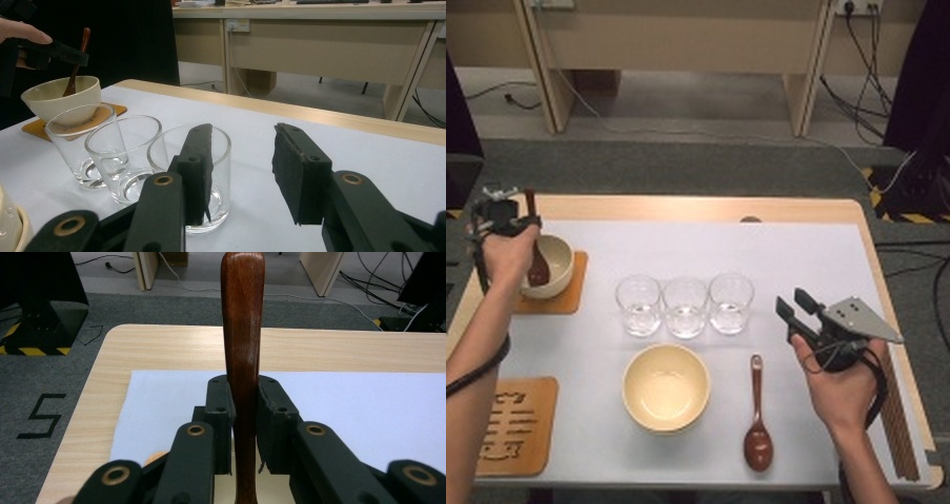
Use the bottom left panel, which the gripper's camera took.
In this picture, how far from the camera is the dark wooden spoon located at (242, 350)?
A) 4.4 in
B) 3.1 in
B) 3.1 in
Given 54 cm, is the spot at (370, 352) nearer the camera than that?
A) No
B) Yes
B) Yes
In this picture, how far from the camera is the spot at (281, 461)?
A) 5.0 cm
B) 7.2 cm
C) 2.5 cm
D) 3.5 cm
B) 7.2 cm
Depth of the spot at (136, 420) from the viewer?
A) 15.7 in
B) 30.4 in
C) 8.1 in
C) 8.1 in
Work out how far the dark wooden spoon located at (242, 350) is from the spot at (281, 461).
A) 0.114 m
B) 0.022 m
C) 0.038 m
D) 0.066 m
C) 0.038 m
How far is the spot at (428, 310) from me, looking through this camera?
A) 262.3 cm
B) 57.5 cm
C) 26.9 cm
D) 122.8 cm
D) 122.8 cm
